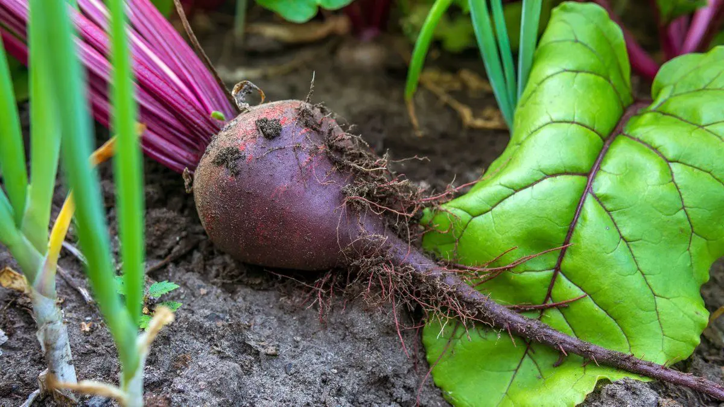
**Question:** what is distance of the beetroot located at (279, 189) to the camera
Answer in meters.
**Answer:** 0.287

**Question:** How far are the beetroot located at (279, 189) and point (584, 234) from each other (meters)?
**Answer:** 0.119

**Question:** how far away is point (584, 234) from the camera in this shot
Answer in meters.
**Answer:** 0.282

**Question:** Compute the depth of point (236, 175) in camera coordinates. Answer in meters.
**Answer:** 0.288

**Question:** Distance from point (487, 252) to point (189, 327) (meters)?
**Answer:** 0.120

**Question:** Find the depth of point (487, 252). Answer in meters.
**Answer:** 0.293

**Question:** Please verify whether the lens is less than 0.17 meters from point (189, 327). (yes/no)
**Answer:** No

